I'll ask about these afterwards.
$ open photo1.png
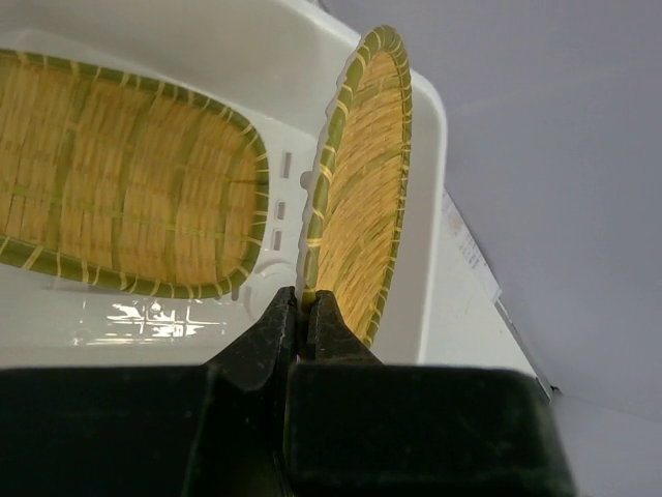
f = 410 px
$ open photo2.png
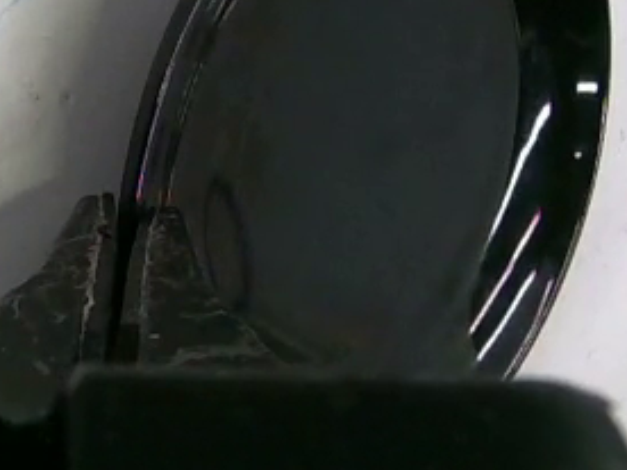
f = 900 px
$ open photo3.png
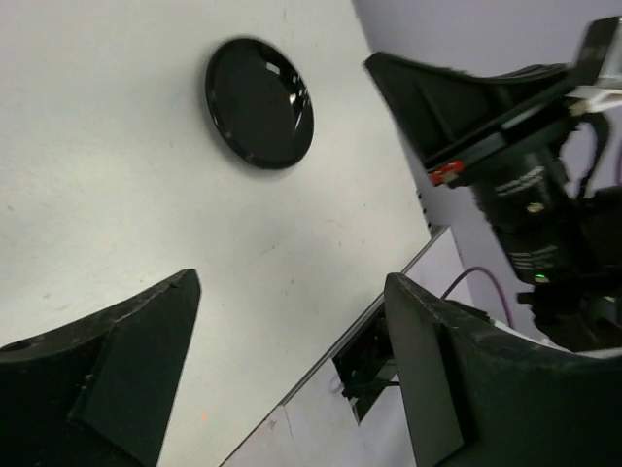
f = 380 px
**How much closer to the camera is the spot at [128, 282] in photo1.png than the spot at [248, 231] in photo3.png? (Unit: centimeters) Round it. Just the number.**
12

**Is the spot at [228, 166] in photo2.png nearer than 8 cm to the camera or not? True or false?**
False.

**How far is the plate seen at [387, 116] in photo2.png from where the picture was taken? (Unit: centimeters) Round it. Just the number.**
20

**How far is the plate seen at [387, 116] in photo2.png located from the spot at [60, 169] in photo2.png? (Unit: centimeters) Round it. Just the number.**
8

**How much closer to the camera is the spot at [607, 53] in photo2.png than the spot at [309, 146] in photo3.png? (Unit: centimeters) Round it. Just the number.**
26

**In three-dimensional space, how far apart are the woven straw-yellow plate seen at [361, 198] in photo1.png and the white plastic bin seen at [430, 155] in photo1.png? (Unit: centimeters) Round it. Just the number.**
20

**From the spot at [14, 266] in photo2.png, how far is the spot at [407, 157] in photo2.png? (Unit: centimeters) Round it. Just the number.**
10

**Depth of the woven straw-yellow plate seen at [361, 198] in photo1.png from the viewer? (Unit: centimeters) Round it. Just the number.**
18

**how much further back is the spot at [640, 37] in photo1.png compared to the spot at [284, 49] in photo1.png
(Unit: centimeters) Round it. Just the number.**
7

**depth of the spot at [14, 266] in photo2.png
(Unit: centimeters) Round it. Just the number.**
15

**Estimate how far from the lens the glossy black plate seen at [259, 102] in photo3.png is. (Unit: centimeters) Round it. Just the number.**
43

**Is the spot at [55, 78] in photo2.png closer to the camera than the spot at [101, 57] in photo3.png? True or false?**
True.

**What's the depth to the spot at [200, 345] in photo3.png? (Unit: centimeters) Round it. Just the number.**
37

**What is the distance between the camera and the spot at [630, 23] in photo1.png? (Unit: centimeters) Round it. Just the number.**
36

